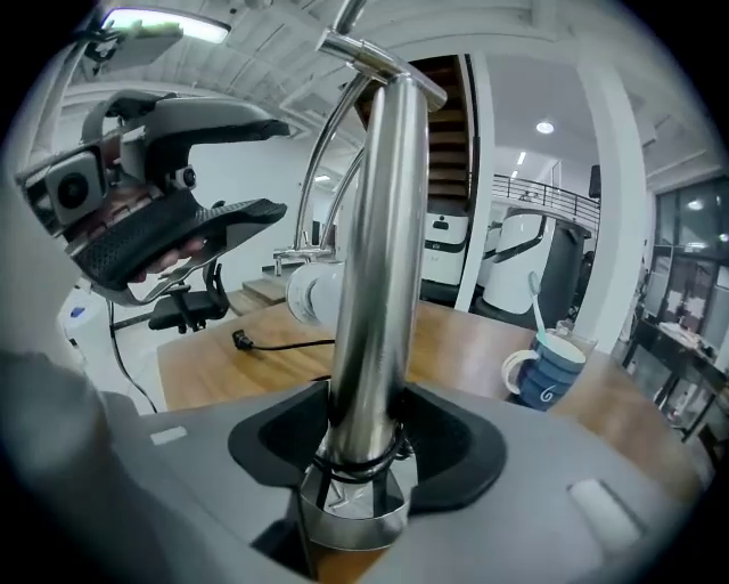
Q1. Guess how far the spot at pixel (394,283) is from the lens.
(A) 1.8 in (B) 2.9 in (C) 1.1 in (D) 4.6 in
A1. (B) 2.9 in

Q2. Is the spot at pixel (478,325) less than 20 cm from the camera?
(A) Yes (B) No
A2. (B) No

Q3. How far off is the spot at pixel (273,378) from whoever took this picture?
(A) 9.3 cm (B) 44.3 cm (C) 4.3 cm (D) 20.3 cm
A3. (D) 20.3 cm

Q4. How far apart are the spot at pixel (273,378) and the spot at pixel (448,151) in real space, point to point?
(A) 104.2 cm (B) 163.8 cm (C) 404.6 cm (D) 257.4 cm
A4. (D) 257.4 cm

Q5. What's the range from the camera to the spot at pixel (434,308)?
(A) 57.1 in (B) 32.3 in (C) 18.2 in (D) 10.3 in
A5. (C) 18.2 in

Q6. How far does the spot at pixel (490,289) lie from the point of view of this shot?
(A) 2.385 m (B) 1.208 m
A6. (B) 1.208 m

